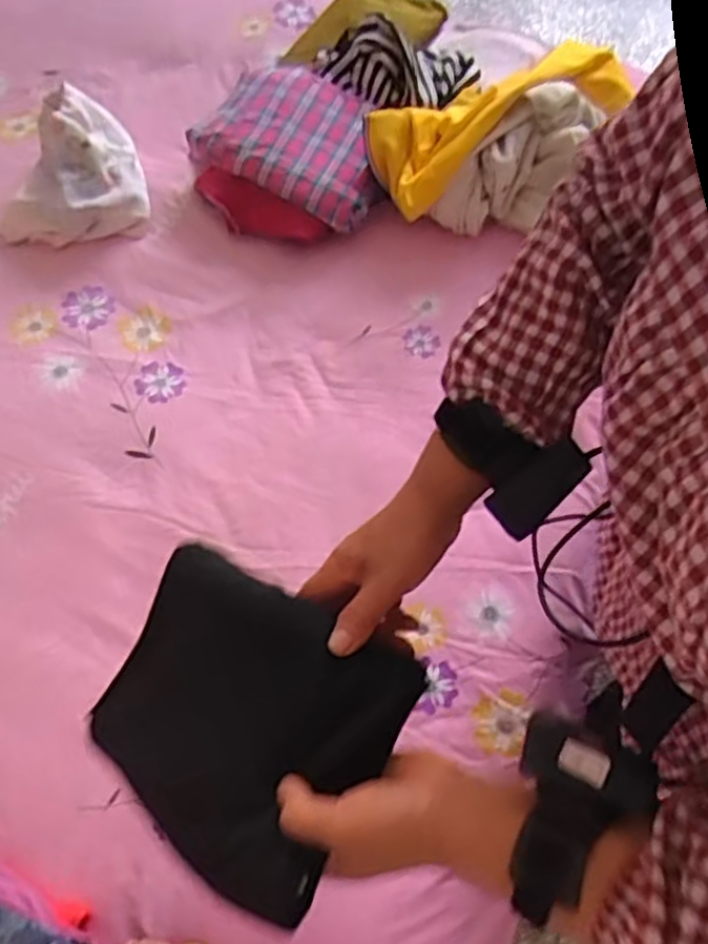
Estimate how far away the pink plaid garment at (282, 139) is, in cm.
101.8
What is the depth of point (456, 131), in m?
0.93
